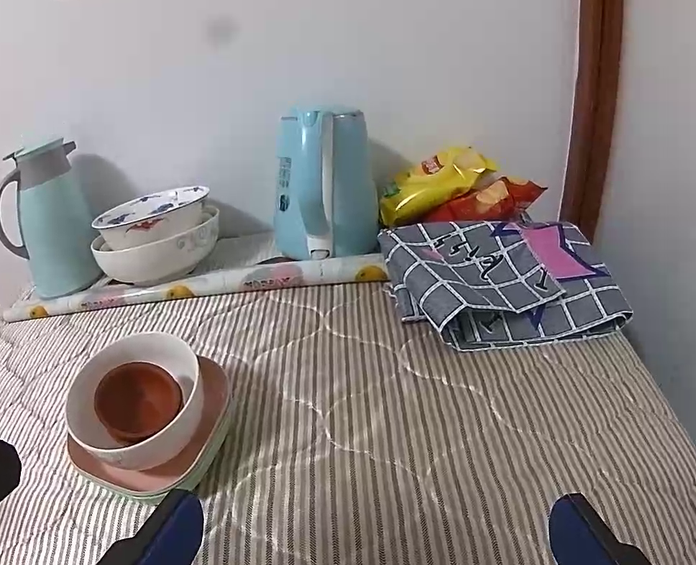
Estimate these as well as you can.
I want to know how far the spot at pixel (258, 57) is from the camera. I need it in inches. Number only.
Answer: 23.9
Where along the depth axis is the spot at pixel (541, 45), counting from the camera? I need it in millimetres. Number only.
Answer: 607
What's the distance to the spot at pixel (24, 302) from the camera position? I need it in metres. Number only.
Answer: 0.589
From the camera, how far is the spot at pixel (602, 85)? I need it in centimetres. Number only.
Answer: 58.9
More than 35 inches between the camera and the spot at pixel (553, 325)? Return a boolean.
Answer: False
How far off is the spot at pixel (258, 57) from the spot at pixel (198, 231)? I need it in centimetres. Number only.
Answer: 28.6
